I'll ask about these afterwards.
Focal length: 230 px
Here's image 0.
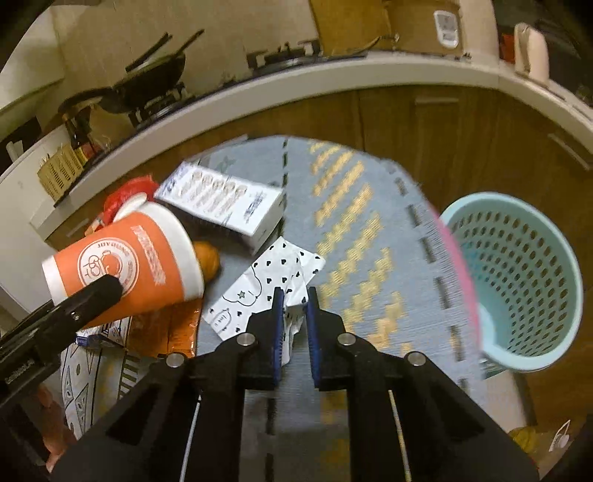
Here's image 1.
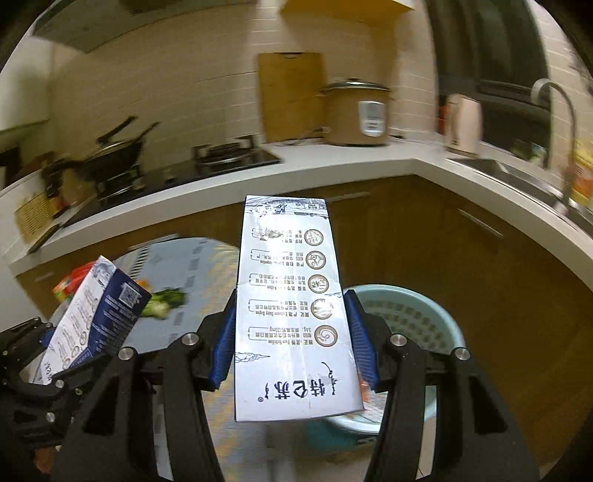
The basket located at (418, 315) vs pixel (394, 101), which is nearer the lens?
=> The basket located at (418, 315).
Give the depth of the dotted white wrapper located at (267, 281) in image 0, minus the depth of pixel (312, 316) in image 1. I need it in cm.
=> 4.5 cm.
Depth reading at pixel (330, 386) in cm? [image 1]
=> 7.9 cm.
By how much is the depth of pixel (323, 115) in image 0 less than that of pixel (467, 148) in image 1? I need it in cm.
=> 23.8 cm.
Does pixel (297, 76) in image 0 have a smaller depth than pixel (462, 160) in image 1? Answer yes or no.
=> Yes.
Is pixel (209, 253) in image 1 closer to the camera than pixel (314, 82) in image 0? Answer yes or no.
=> No.
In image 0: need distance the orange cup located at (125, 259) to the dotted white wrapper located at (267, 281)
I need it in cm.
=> 10.1 cm.
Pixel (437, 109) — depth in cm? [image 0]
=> 38.8 cm.
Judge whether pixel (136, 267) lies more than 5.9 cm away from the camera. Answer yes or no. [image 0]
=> Yes.
